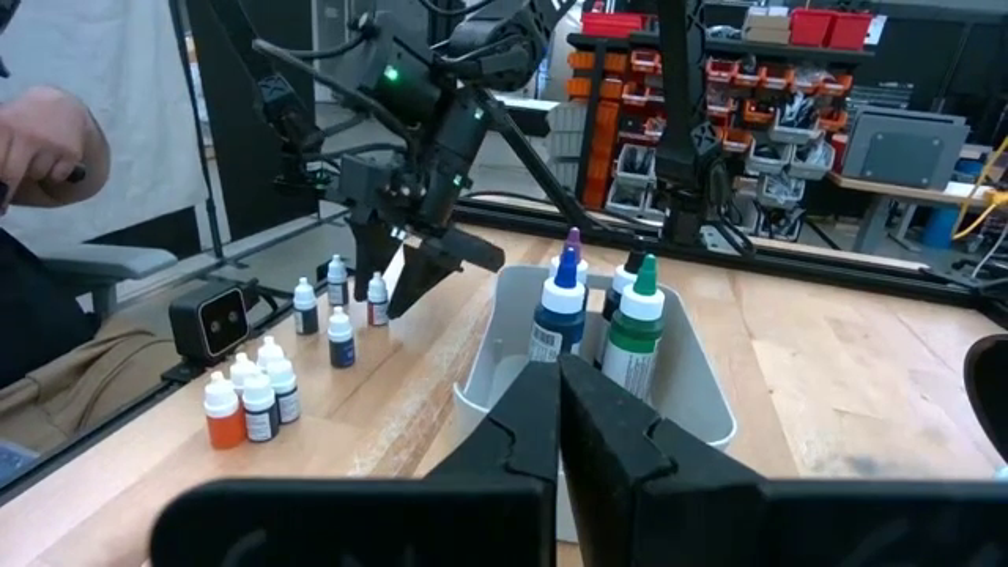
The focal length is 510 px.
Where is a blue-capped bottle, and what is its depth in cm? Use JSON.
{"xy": [558, 320], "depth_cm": 33.5}
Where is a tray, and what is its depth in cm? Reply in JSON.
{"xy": [687, 396], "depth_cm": 30.6}
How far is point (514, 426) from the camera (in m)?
0.072
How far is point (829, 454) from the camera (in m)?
0.352
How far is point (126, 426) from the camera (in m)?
0.317
